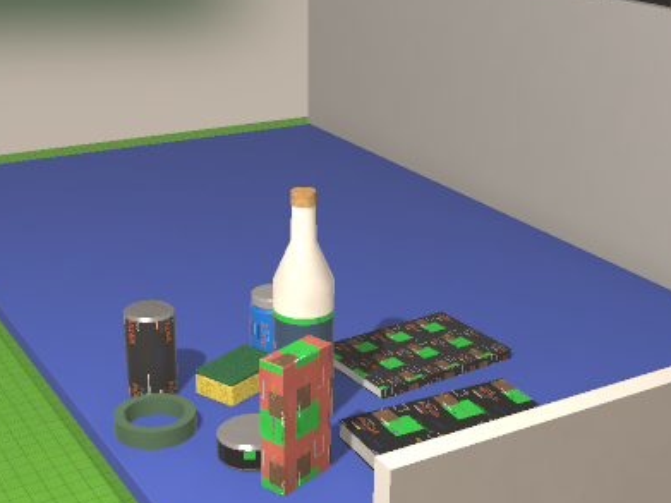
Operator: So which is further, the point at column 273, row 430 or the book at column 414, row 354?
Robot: The book at column 414, row 354
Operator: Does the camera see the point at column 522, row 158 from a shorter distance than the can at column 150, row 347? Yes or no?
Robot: No
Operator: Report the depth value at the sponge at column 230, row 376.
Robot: 1.47 m
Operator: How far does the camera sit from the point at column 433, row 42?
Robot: 2.34 m
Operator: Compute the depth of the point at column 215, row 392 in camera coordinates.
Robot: 1.48 m
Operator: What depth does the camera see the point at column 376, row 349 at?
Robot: 1.60 m
